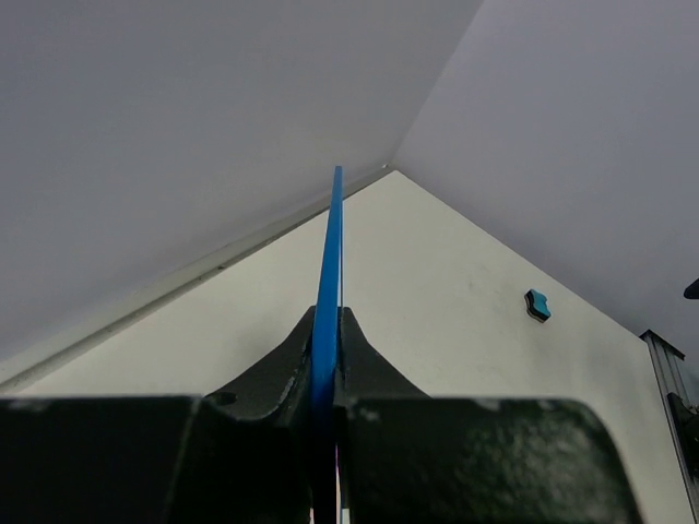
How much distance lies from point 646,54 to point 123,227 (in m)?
0.947

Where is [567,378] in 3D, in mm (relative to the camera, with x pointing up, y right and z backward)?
(-188, 371, -717)

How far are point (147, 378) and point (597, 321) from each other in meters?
0.928

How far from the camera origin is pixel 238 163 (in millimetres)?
478

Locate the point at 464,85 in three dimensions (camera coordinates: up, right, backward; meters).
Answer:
(0.407, 0.264, -0.959)

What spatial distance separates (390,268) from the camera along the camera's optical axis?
72.5 cm

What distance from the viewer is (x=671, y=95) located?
2.658ft

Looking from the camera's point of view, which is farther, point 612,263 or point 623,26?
point 612,263

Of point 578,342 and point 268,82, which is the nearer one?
point 268,82

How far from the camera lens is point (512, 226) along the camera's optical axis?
1.033 meters

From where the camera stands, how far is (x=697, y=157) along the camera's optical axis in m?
0.829

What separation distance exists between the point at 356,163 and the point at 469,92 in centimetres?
32.9

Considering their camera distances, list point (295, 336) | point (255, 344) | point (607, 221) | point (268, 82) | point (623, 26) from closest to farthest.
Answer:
point (295, 336), point (268, 82), point (255, 344), point (623, 26), point (607, 221)

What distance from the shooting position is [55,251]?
329 mm

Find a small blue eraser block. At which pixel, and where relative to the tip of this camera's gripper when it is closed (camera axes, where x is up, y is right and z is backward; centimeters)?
[536,306], offset (-5.9, 37.0, -67.3)

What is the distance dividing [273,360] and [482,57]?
1.001m

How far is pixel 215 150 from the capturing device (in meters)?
0.422

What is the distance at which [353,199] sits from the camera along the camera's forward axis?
85.1 cm
